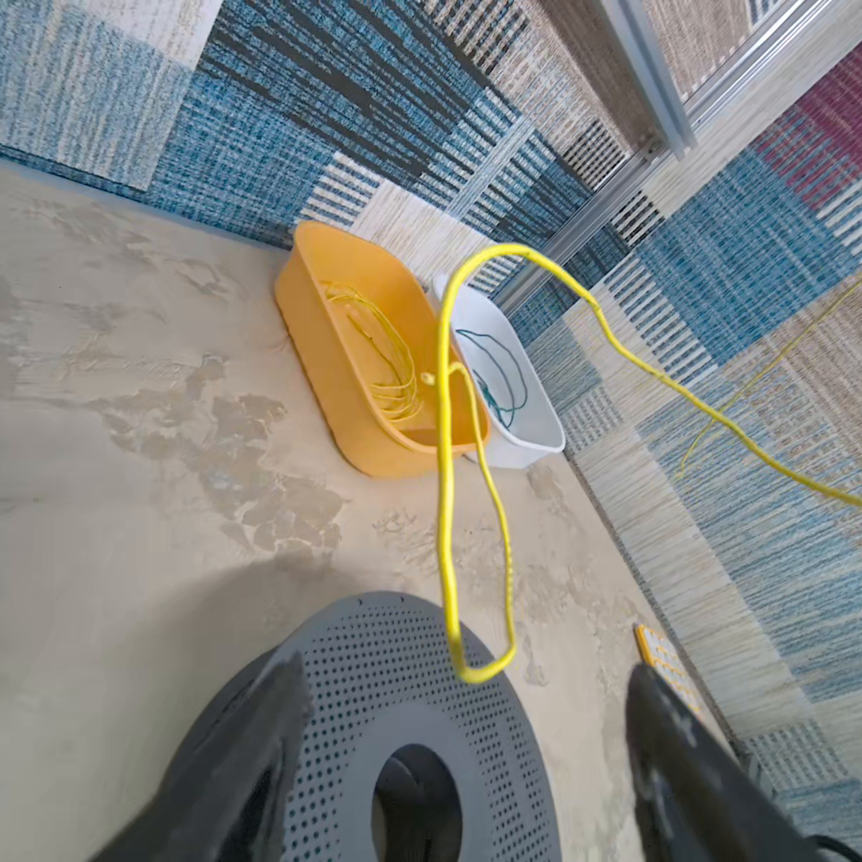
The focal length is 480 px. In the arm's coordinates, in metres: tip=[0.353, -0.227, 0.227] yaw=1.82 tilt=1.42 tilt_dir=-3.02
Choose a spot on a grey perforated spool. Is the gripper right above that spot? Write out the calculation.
Grey perforated spool: at (389, 695)
Where the gripper would land: below the picture
Gap right in the picture ≈ 0.077 m
Gap up in the picture ≈ 0.070 m
Picture right, in the arm's axes = (cos(yaw), sin(yaw)) = (cos(1.82), sin(1.82)) = (-0.247, 0.969)
Picture up, in the arm's axes = (-sin(yaw), cos(yaw)) = (-0.969, -0.247)
Move = gap right * picture right + gap up * picture up = 0.077 * (-0.247, 0.969) + 0.070 * (-0.969, -0.247) = (-0.087, 0.057) m
New position = tip + move = (0.353, -0.227) + (-0.087, 0.057) = (0.266, -0.170) m
Distance to move = sqrt((-0.087)^2 + 0.057^2) = 0.104 m
Lined up (within 0.02 m)? 0.104 >= 0.02, so no
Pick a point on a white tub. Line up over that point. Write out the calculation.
White tub: at (518, 444)
Where the gripper would land: below the picture
Gap right in the picture ≈ 0.205 m
Gap up in the picture ≈ 0.347 m
Picture right, in the arm's axes = (cos(yaw), sin(yaw)) = (cos(1.82), sin(1.82)) = (-0.247, 0.969)
Picture up, in the arm's axes = (-sin(yaw), cos(yaw)) = (-0.969, -0.247)
Move = gap right * picture right + gap up * picture up = 0.205 * (-0.247, 0.969) + 0.347 * (-0.969, -0.247) = (-0.387, 0.113) m
New position = tip + move = (0.353, -0.227) + (-0.387, 0.113) = (-0.034, -0.114) m
Distance to move = sqrt((-0.387)^2 + 0.113^2) = 0.403 m
Lined up before the move (within 0.02 m)? 0.403 >= 0.02, so no
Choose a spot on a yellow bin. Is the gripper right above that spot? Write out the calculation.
Yellow bin: at (385, 447)
Where the gripper would land: below the picture
Gap right in the picture ≈ 0.057 m
Gap up in the picture ≈ 0.247 m
Picture right, in the arm's axes = (cos(yaw), sin(yaw)) = (cos(1.82), sin(1.82)) = (-0.247, 0.969)
Picture up, in the arm's axes = (-sin(yaw), cos(yaw)) = (-0.969, -0.247)
Move = gap right * picture right + gap up * picture up = 0.057 * (-0.247, 0.969) + 0.247 * (-0.969, -0.247) = (-0.253, -0.006) m
New position = tip + move = (0.353, -0.227) + (-0.253, -0.006) = (0.100, -0.233) m
Distance to move = sqrt((-0.253)^2 + (-0.006)^2) = 0.253 m
Lined up (within 0.02 m)? 0.253 >= 0.02, so no
